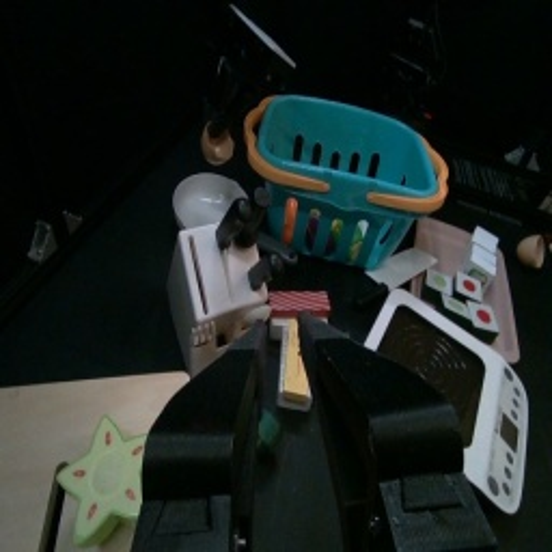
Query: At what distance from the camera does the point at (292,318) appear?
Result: Approx. 17 inches.
